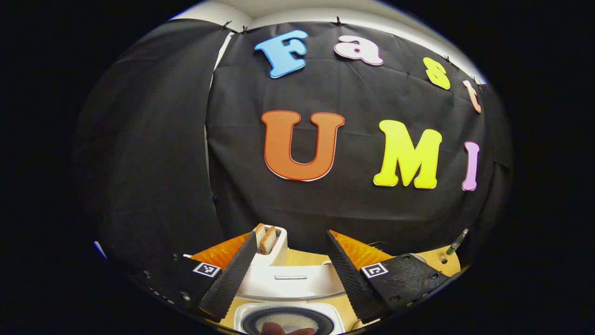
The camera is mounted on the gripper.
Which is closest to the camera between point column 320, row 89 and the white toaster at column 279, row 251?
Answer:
The white toaster at column 279, row 251.
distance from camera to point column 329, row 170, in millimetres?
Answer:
545 mm.
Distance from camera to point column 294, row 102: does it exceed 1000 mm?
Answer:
No.
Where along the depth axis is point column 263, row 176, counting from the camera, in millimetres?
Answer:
590 mm.
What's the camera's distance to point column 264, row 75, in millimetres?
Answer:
511 mm.
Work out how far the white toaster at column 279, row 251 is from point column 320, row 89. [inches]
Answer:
25.4 in.
